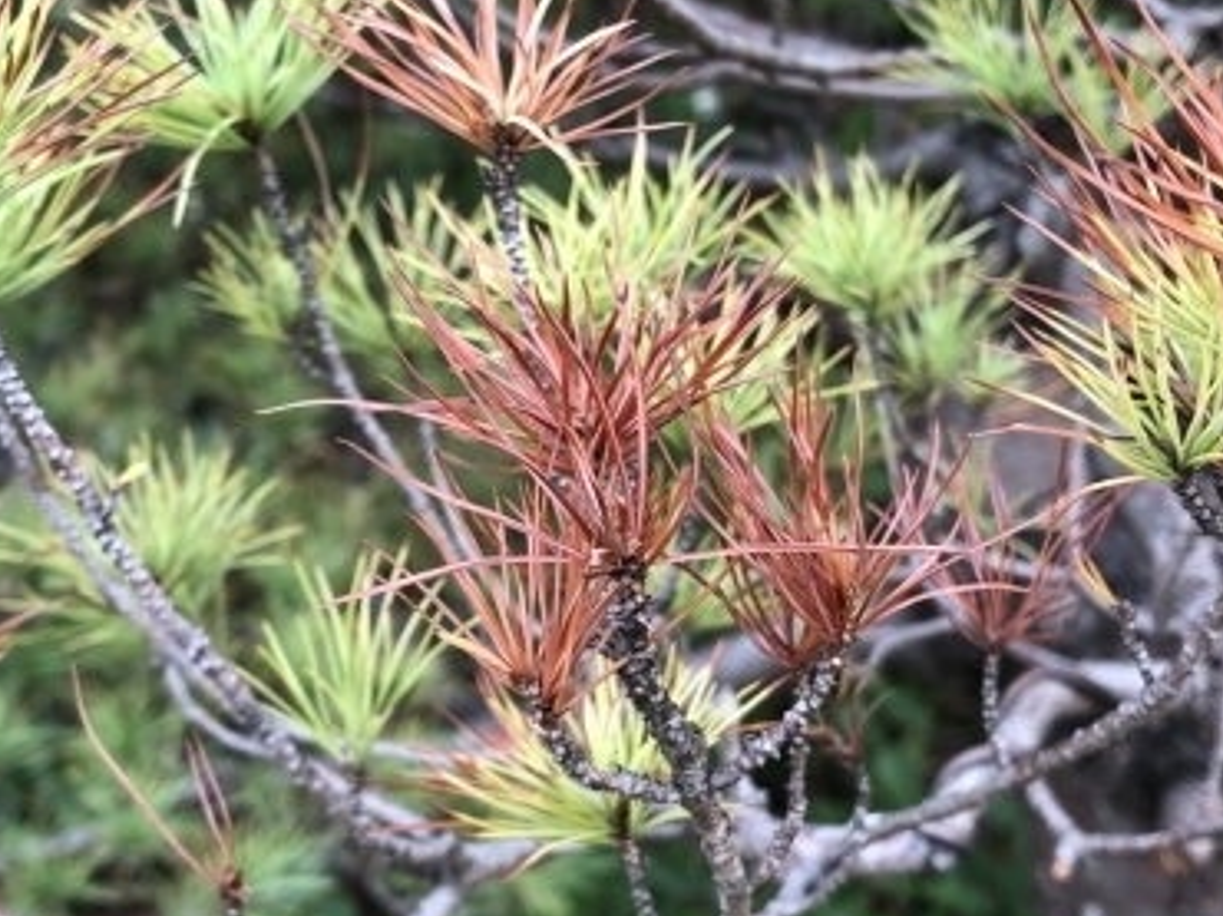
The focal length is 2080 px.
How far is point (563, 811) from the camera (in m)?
0.828
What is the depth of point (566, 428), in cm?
66.3
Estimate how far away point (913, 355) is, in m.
1.031
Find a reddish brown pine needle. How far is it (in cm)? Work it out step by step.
Position in the image: (494, 54)
Endpoints: (342, 21), (649, 94)
Apparent span = sqrt((649 - 342)**2 + (94 - 21)**2) = 316 px
Physical span ~ 12.0 cm
Distance = focal length * physical span / apparent span = 2080 * 12.0 / 316 = 79.0 cm
